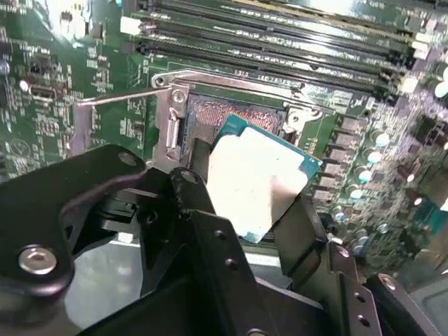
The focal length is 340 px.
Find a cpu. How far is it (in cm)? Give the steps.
Pixel: (253, 172)
Endpoints: (208, 158), (290, 204)
Span in pixels = √((290 - 208)² + (204 - 158)²) = 94 px
Physical span ≈ 4.2 cm
Depth = focal length · physical span / span in pixels = 340 · 4.2 / 94 = 15.2 cm
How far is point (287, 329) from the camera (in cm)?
7.9
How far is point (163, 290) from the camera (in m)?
0.073
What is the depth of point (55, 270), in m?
0.060
